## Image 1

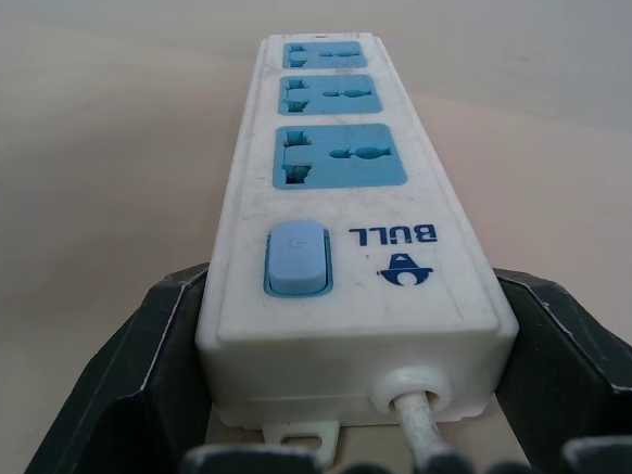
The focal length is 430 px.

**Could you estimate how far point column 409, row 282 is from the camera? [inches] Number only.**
3

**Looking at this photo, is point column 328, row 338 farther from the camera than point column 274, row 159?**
nope

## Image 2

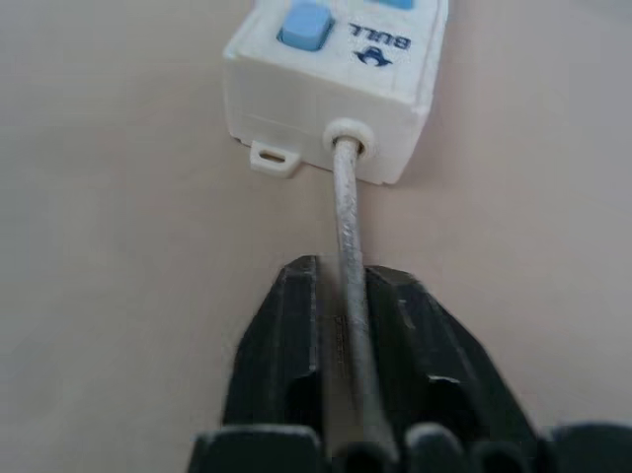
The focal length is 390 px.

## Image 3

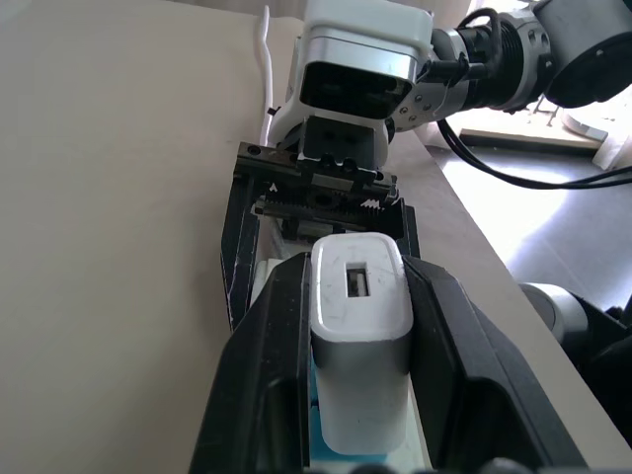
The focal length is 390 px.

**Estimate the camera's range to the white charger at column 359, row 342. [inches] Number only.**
3

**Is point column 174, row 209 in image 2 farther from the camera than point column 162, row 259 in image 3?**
nope

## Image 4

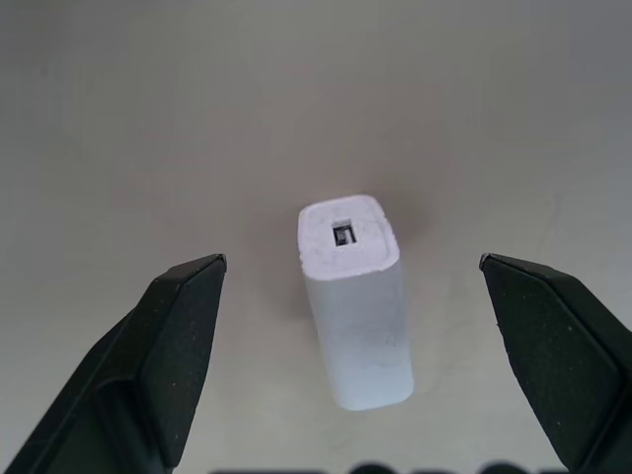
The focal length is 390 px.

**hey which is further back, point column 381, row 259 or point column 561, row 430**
point column 381, row 259

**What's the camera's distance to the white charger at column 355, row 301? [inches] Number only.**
4

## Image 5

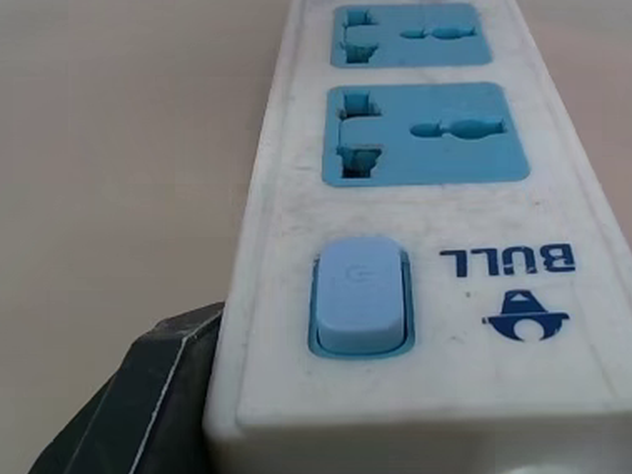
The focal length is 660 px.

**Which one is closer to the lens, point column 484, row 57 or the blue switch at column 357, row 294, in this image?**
blue switch at column 357, row 294

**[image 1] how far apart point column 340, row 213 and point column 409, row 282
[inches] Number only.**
1

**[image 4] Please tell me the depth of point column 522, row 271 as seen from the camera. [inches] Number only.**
3

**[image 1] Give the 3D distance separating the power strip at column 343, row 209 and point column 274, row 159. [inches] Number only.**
1

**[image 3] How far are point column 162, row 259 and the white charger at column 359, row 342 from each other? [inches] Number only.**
6

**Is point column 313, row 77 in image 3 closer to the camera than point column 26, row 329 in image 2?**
nope

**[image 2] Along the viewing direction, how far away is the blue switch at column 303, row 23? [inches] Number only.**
4

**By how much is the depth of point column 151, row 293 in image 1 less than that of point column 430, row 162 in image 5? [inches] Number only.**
1

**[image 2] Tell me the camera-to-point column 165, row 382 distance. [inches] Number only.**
4

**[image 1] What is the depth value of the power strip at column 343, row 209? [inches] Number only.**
4

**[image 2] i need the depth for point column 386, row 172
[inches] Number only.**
5

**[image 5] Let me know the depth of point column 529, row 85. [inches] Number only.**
5

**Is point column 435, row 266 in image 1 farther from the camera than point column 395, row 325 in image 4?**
nope

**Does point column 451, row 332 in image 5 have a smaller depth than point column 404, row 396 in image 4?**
yep

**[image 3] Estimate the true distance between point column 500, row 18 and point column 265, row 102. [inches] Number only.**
8

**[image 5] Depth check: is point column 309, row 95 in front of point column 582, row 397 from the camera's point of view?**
nope

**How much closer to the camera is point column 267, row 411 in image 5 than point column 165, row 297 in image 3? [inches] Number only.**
4

